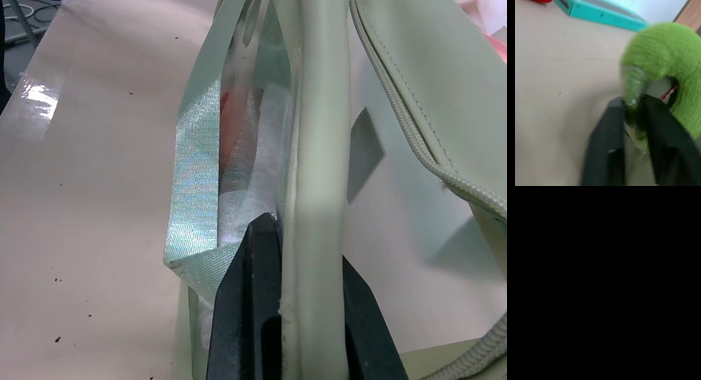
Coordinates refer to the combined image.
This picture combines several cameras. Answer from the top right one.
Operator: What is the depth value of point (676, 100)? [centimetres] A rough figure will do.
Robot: I'd estimate 9 centimetres.
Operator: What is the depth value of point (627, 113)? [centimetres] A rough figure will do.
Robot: I'd estimate 9 centimetres.
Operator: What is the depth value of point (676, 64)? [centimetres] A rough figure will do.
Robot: I'd estimate 8 centimetres.
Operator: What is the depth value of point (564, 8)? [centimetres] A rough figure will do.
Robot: I'd estimate 46 centimetres.
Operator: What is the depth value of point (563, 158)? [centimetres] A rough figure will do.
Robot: I'd estimate 15 centimetres.
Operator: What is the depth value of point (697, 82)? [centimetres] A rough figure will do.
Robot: I'd estimate 8 centimetres.
